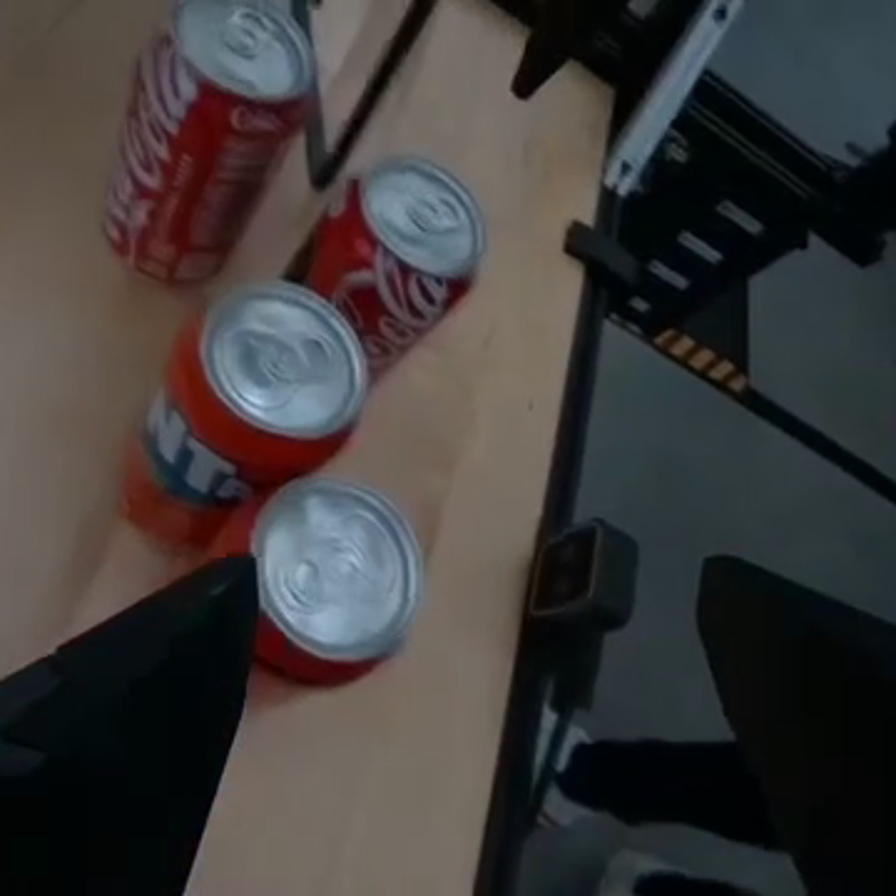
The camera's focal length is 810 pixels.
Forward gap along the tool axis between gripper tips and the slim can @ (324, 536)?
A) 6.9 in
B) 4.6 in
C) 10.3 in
B)
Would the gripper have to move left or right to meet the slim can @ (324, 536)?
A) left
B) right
A)
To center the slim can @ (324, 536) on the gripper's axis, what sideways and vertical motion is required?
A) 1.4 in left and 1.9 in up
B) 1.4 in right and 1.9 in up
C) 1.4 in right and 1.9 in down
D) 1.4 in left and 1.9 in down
D)
